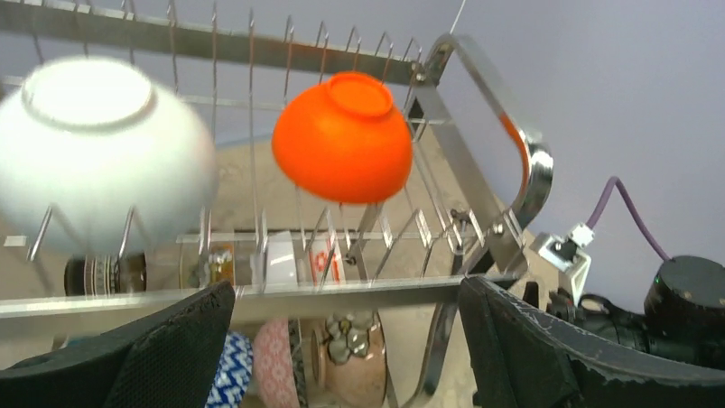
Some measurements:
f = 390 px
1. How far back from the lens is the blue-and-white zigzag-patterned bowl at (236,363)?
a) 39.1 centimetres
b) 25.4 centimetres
a
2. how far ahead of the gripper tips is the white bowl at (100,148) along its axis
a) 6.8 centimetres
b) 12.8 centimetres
a
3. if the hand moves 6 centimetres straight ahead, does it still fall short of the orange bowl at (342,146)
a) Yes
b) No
a
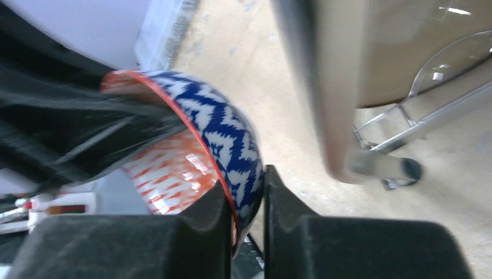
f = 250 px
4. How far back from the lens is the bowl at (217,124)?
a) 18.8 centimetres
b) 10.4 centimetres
b
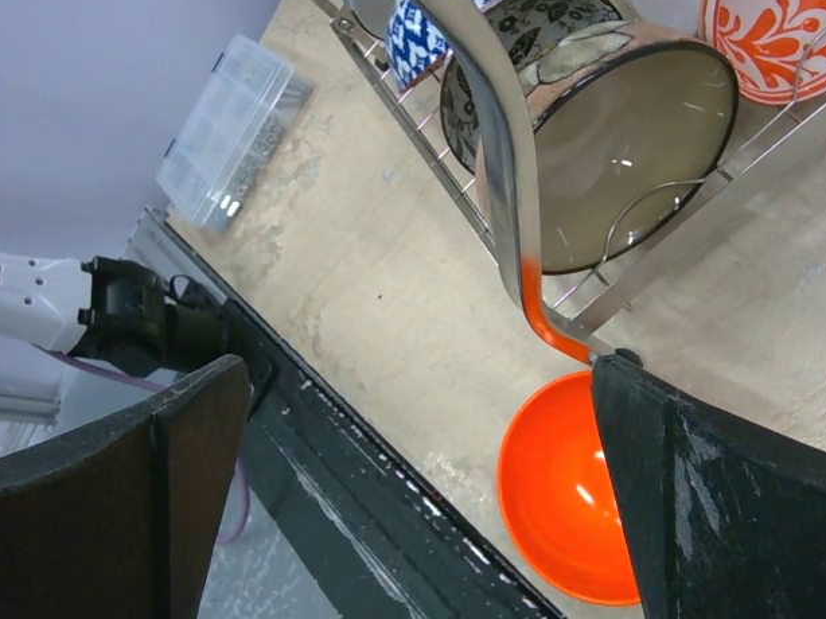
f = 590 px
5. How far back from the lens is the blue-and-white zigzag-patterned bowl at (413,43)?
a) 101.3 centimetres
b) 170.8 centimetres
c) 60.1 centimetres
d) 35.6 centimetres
d
